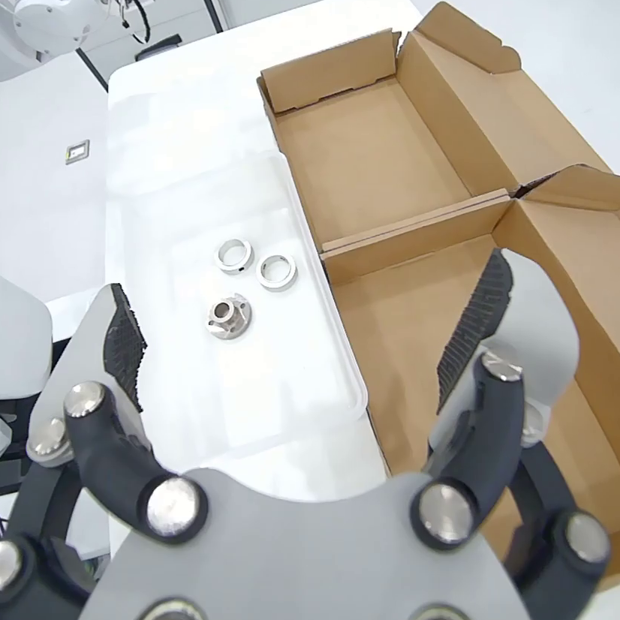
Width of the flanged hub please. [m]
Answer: 0.054m
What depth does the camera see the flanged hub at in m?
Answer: 0.408m
